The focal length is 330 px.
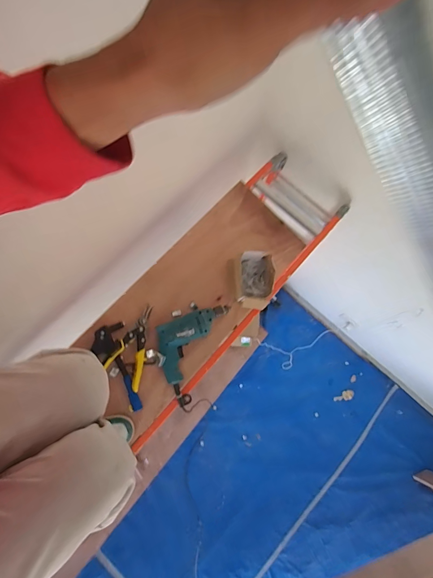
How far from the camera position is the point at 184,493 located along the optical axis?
6.518 feet

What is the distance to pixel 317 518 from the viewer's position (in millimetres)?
1985

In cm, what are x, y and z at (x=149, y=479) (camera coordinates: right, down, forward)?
(-36.7, 103.4, 176.8)

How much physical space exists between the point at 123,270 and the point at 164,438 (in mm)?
1168

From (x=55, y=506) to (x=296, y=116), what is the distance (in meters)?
1.100

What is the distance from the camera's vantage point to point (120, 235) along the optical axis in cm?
102.8

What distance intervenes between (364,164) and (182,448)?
1.854 m

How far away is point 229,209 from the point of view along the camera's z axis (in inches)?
40.24

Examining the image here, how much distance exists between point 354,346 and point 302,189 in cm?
123.9

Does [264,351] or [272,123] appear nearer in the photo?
[272,123]

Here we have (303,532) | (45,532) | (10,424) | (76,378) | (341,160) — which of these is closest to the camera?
(45,532)

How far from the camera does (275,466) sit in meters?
1.986

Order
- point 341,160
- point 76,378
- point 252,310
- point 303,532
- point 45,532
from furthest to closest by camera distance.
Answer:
point 303,532 > point 341,160 > point 252,310 > point 76,378 > point 45,532

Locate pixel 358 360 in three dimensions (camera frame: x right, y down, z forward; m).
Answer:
(0.943, 0.475, 2.162)

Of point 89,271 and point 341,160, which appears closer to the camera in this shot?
point 89,271

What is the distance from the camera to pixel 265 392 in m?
2.088

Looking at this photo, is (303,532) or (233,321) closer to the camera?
(233,321)

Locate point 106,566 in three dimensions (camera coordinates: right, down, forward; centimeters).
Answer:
(-65.1, 164.6, 193.1)

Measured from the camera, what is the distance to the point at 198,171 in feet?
3.650

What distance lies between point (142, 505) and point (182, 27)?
2.433 meters

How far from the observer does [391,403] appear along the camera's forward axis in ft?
6.923

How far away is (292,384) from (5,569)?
1.920 metres

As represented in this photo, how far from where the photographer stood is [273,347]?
7.040 ft
